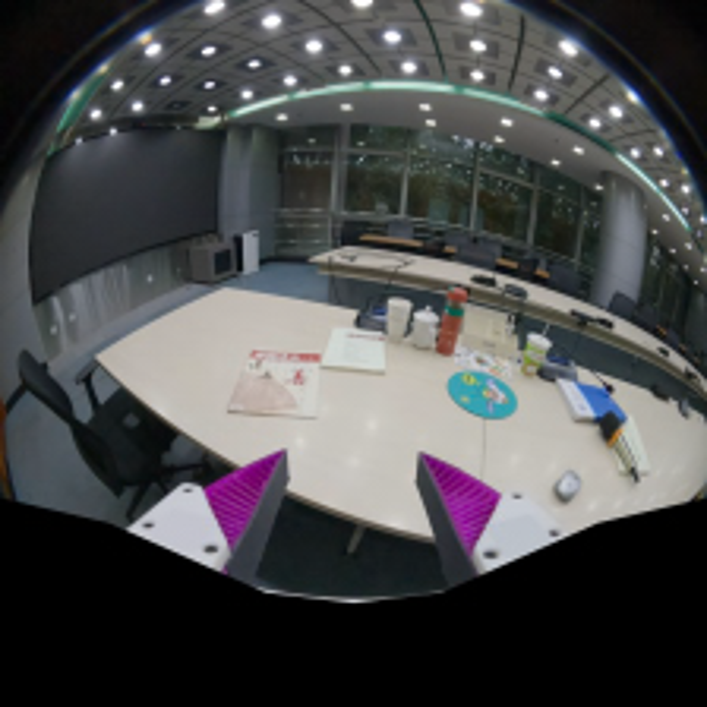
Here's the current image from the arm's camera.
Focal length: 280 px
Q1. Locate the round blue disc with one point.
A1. x=481, y=392

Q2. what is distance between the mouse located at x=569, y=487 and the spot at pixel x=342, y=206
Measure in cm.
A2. 561.9 cm.

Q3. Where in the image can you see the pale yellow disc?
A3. No pale yellow disc in view.

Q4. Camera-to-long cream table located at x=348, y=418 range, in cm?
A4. 61.9 cm.

